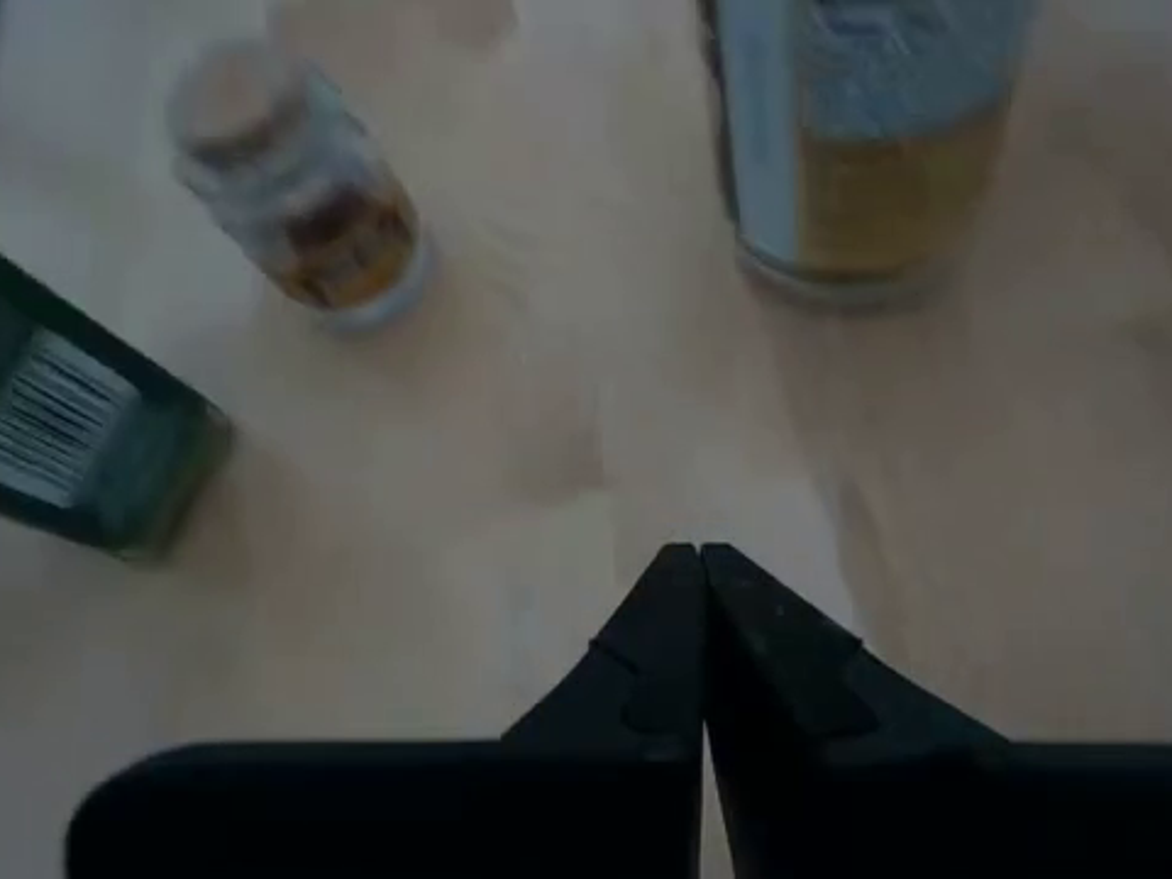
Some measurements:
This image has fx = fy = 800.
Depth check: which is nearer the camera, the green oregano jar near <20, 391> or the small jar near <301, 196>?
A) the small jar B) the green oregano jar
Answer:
B
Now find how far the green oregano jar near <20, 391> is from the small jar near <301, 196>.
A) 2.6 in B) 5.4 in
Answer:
A
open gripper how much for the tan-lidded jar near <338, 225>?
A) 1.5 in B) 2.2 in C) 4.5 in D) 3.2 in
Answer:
A
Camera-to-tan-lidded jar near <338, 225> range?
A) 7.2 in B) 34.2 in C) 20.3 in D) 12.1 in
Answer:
A
